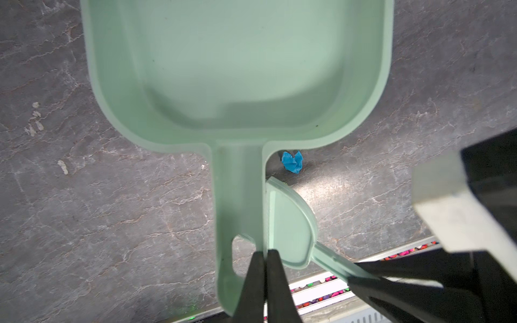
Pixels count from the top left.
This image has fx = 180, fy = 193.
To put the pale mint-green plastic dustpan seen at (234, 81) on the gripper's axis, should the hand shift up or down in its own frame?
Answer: Up.
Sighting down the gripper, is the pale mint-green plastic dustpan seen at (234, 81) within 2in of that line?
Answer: No.
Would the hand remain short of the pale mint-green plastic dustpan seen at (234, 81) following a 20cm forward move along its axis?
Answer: No.
